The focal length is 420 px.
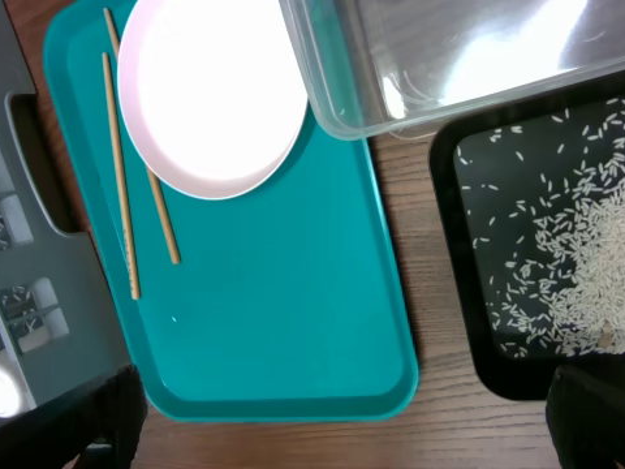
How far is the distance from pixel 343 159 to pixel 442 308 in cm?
13.7

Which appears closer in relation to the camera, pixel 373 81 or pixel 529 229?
pixel 529 229

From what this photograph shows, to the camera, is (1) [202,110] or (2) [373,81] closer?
(2) [373,81]

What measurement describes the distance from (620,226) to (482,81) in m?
0.128

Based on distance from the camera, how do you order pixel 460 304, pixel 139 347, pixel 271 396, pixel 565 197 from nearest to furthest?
pixel 565 197 < pixel 460 304 < pixel 271 396 < pixel 139 347

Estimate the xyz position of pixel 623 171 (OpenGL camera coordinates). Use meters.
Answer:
(0.192, 0.039, -0.245)

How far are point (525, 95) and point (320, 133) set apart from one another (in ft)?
0.489

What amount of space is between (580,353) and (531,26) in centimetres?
21.9

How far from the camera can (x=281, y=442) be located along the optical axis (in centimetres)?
41.0

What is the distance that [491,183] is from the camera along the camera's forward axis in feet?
0.922

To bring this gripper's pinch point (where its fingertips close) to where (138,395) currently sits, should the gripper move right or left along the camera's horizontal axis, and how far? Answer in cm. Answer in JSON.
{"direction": "left", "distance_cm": 4.6}

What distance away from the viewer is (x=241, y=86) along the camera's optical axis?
35.0cm

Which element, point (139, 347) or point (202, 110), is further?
point (139, 347)

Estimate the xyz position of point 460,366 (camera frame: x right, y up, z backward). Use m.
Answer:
(0.114, -0.102, -0.318)

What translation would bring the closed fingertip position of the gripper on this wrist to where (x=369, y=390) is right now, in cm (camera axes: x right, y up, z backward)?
(4.2, -9.8, -26.1)

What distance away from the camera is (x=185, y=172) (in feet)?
1.240

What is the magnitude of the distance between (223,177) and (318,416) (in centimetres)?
22.4

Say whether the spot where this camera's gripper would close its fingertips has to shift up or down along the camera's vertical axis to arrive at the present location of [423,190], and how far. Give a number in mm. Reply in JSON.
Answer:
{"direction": "up", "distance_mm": 66}

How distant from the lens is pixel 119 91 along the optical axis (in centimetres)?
38.3

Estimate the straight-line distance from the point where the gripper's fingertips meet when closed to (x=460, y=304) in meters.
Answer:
0.229

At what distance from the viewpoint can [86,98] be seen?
43.1 centimetres

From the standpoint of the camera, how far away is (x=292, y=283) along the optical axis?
0.368 metres

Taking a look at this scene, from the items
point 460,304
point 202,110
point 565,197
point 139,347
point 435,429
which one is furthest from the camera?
point 139,347

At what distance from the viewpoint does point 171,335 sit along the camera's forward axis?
442mm

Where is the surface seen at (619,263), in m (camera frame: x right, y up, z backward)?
(0.197, -0.019, -0.255)

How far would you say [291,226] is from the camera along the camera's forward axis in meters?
0.358

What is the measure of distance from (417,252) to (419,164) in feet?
0.214
